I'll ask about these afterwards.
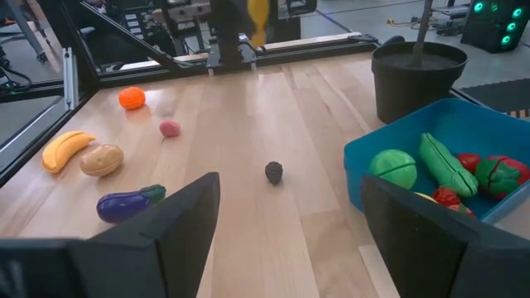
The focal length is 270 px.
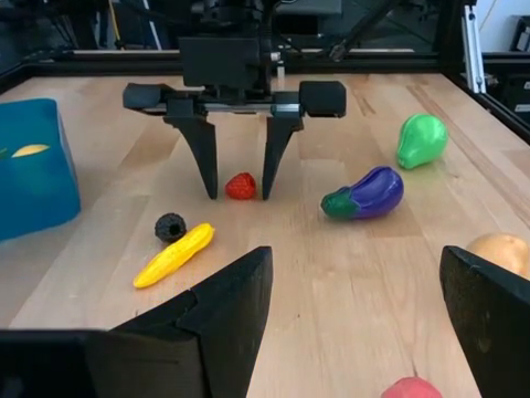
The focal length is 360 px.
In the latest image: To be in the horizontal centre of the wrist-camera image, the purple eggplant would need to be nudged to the left.
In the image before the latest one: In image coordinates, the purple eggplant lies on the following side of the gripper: left.
